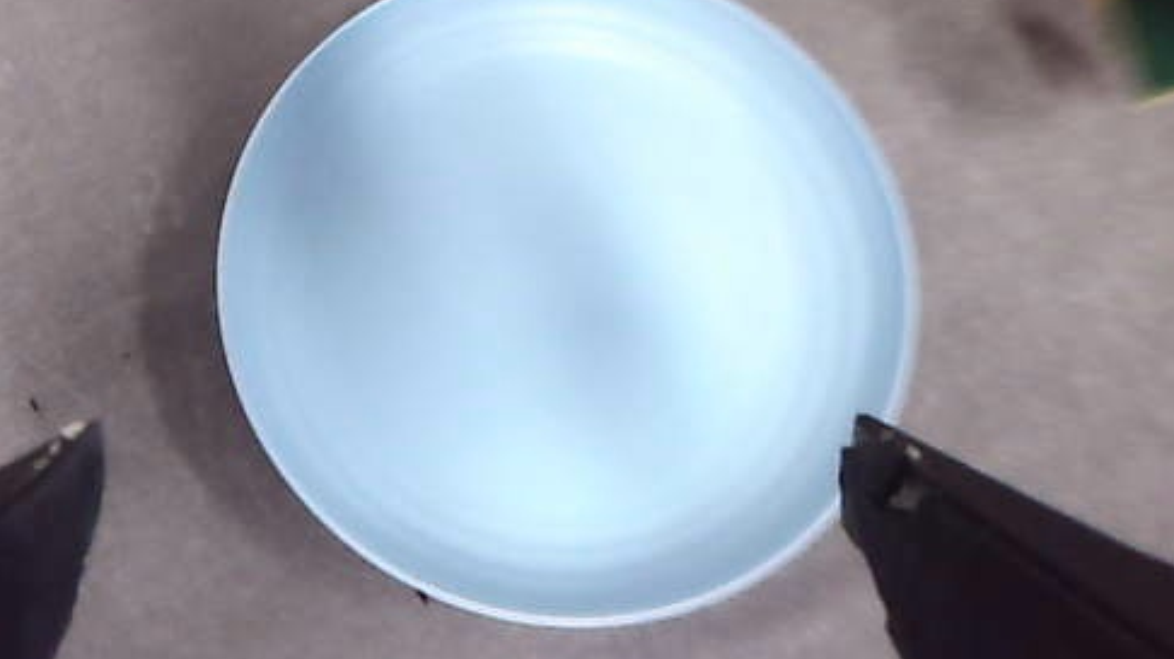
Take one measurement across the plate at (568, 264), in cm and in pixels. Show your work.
Actual size ~ 20.2 cm
Edges: (218, 290), (914, 290)
Size in the image = 914 - 218 = 696 px
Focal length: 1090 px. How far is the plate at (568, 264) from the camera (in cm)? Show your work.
Depth = focal length * actual size / size in the image = 1090 * 20.2 / 696 = 31.6 cm
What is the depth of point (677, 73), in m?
0.360
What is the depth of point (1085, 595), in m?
0.090
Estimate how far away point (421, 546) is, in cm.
29.8
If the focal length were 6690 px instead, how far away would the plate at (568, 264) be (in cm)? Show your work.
Depth = focal length * actual size / size in the image = 6690 * 20.2 / 696 = 194.2 cm
